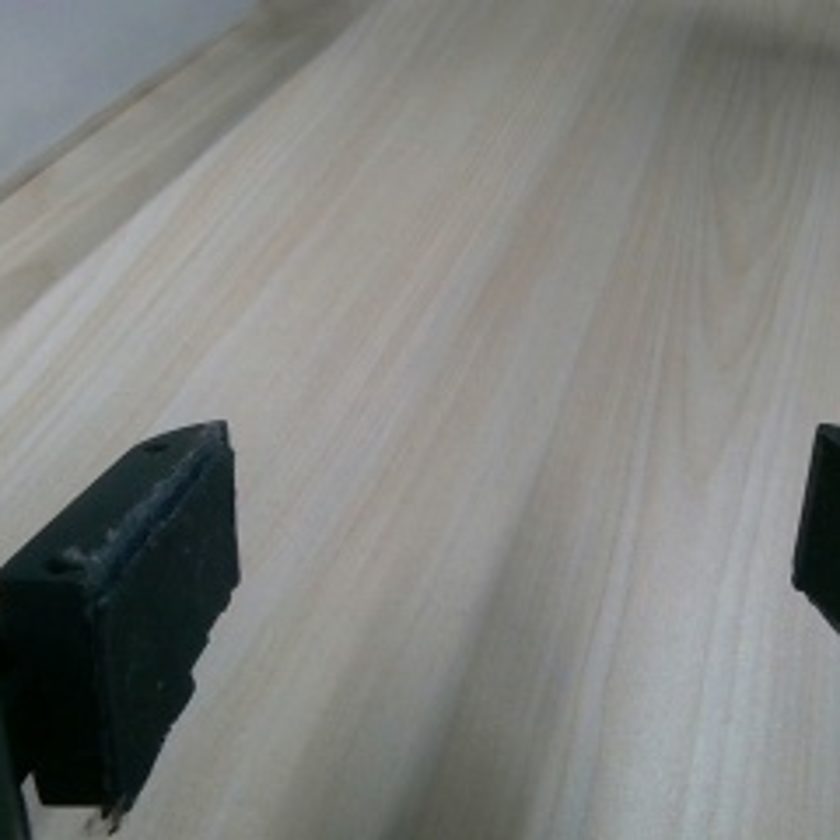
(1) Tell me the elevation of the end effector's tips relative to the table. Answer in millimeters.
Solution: 50 millimeters
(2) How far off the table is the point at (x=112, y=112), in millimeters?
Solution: 0 millimeters
